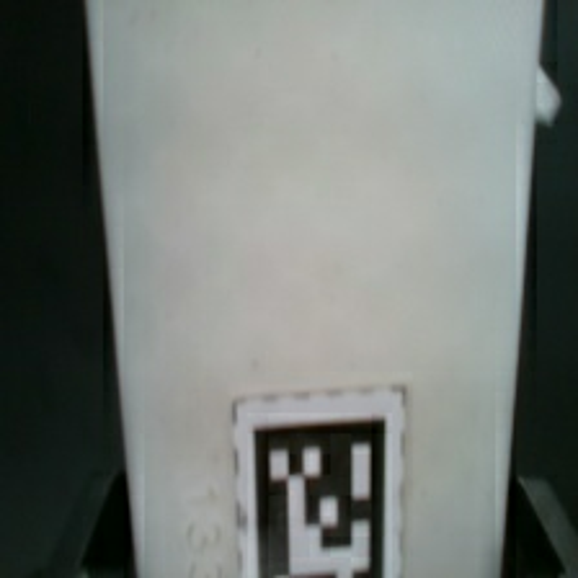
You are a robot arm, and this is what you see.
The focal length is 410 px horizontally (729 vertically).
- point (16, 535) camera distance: 25.4 centimetres
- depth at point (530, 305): 23.8 centimetres
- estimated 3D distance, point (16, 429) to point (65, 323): 5.1 centimetres
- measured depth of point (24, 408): 24.2 centimetres
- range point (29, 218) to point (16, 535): 11.7 centimetres
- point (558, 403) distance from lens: 24.8 centimetres
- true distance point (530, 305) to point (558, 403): 4.2 centimetres
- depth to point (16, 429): 24.3 centimetres
